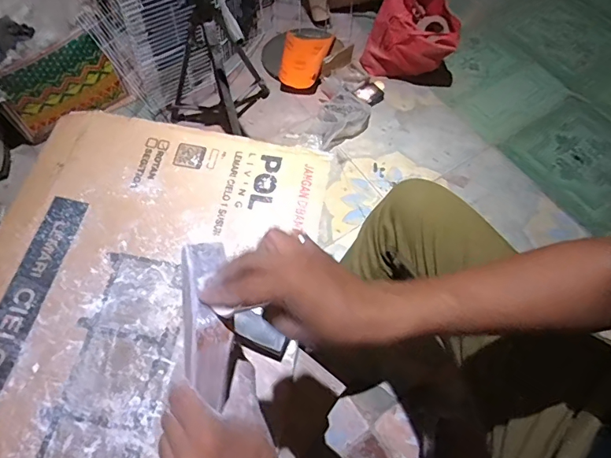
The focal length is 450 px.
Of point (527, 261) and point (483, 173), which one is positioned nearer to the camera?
point (527, 261)

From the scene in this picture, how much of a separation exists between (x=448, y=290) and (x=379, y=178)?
0.94 m

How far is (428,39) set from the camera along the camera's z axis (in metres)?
1.27

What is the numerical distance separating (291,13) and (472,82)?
680 mm

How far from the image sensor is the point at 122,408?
2.128ft

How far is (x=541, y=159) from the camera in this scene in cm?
134.2

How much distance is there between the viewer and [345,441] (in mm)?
1025

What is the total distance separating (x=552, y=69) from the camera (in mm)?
1500

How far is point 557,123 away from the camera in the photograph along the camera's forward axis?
53.78 inches

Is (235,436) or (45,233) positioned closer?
(235,436)

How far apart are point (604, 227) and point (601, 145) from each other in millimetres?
247

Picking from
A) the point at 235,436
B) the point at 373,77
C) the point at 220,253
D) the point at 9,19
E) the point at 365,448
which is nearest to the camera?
the point at 235,436

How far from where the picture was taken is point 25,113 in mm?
1218

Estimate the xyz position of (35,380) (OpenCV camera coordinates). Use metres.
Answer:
(-0.390, 0.216, 0.651)

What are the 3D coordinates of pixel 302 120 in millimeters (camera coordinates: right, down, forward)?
(-9, -351, 1396)

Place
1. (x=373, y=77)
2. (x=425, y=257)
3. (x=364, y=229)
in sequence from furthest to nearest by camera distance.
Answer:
(x=373, y=77) → (x=364, y=229) → (x=425, y=257)

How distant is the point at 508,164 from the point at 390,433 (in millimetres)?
823

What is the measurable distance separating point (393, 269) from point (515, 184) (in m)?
0.81

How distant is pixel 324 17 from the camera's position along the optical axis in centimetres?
153.7

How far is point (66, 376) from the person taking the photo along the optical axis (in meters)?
0.66

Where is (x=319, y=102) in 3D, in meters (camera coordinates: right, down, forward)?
(0.045, -0.412, 1.413)

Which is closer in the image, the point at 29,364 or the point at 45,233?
the point at 29,364

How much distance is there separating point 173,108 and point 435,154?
2.679 ft
